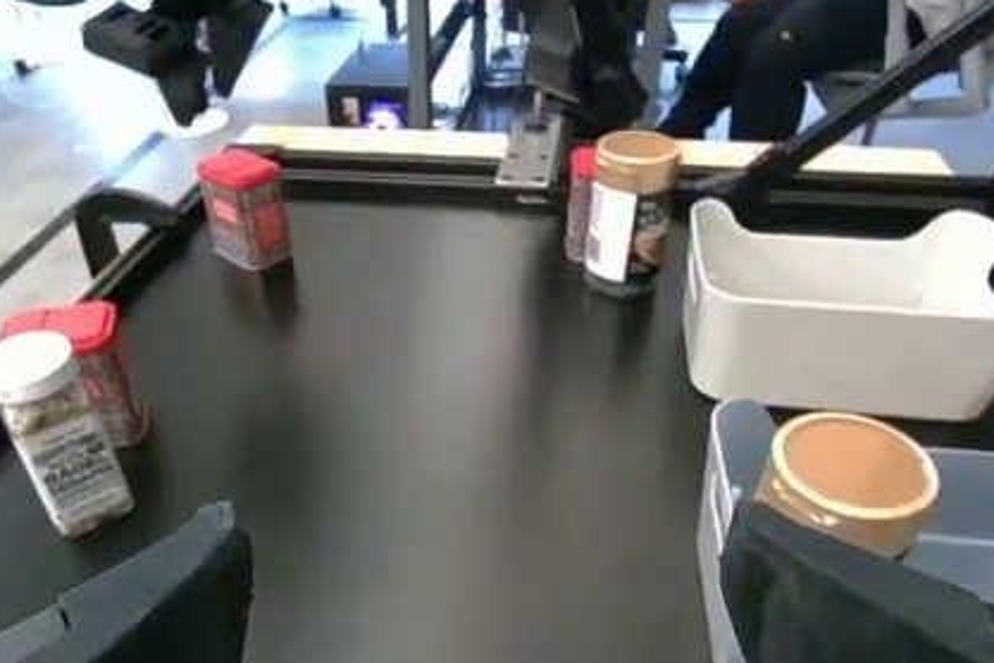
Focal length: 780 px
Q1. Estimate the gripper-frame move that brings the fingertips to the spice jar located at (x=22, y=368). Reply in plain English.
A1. The hand-frame displacement from the fingertips to the spice jar located at (x=22, y=368) is 21.1cm to the left, 5.8cm down and 27.8cm forward.

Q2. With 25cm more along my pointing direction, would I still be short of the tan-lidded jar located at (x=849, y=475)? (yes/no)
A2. No

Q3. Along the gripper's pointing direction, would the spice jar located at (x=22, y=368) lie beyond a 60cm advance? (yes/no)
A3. No

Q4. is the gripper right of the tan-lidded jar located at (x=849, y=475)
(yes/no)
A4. No

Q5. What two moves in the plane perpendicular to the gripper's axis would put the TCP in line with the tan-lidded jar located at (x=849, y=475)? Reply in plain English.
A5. To center the tan-lidded jar located at (x=849, y=475) on the tool axis, the gripper moves 15.9cm to the right and 7.1cm down.

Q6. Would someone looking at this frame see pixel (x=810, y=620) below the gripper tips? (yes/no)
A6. Yes.

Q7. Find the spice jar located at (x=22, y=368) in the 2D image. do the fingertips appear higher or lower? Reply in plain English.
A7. In the 2D image, the fingertips appear lower than the spice jar located at (x=22, y=368).

